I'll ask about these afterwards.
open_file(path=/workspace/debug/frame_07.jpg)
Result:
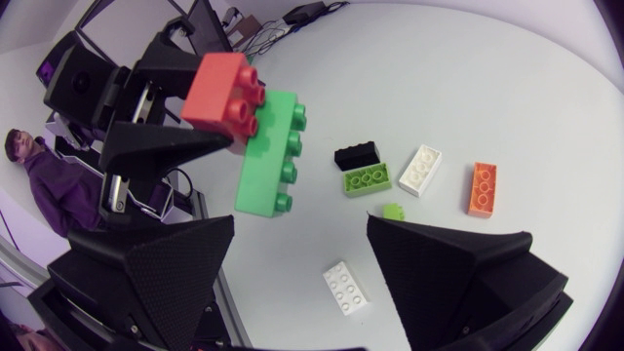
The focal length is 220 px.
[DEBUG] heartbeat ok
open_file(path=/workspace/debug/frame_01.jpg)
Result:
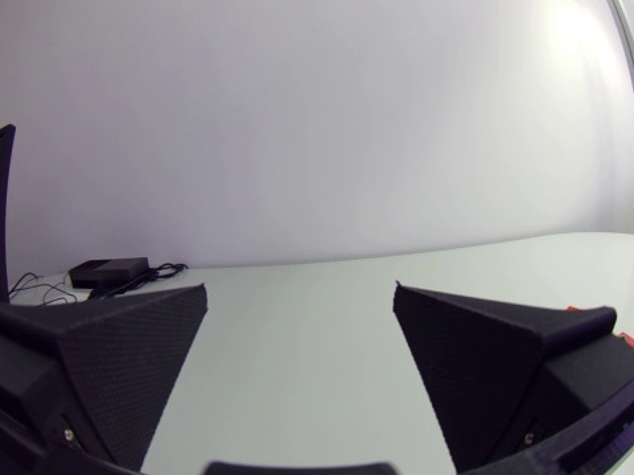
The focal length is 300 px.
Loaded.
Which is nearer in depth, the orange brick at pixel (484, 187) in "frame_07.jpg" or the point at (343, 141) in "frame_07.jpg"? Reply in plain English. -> It looks like the orange brick at pixel (484, 187) in "frame_07.jpg" is nearer.
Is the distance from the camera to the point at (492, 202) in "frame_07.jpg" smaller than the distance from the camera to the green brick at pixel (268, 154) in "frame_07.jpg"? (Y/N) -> N
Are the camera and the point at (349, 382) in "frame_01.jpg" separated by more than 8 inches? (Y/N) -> Y
